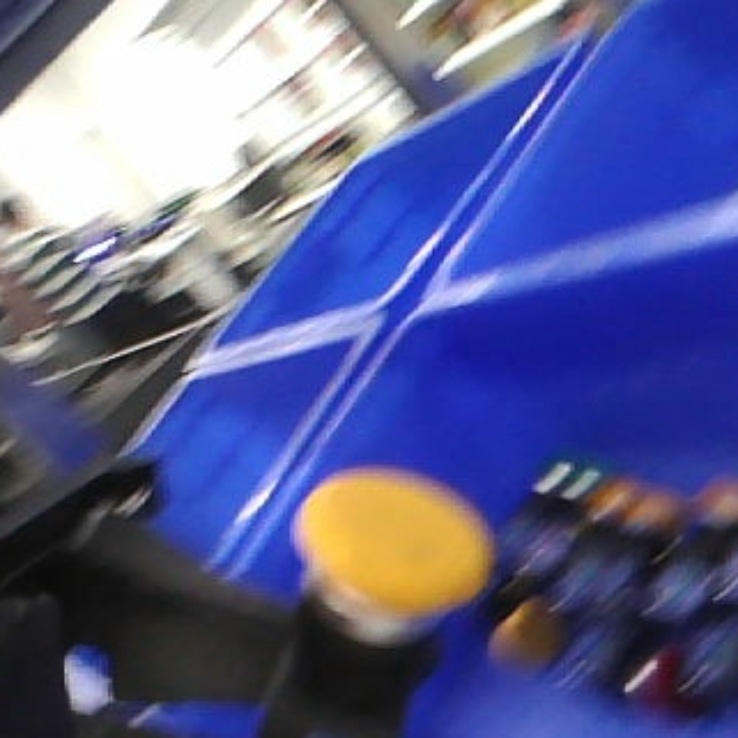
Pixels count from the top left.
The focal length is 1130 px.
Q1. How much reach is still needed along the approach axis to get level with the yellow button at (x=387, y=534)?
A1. About 9.2 cm.

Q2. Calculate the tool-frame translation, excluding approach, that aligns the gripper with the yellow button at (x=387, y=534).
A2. You'd move 0.4 cm left and 3.6 cm down.

